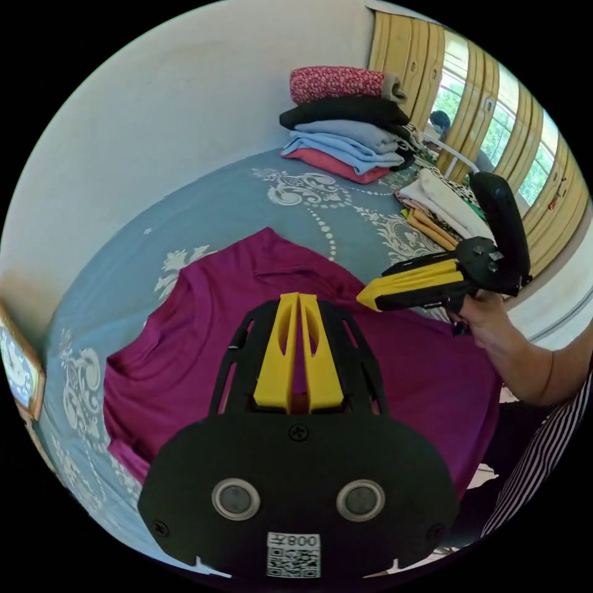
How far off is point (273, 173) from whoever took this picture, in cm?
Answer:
Point (273, 173) sits about 55.8 centimeters away.
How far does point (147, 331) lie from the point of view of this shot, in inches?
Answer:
About 9.1 inches.
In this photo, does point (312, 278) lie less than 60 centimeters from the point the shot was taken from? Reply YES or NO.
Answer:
YES
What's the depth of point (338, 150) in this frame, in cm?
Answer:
Around 48.1 centimeters.
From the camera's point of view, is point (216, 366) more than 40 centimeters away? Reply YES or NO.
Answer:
NO
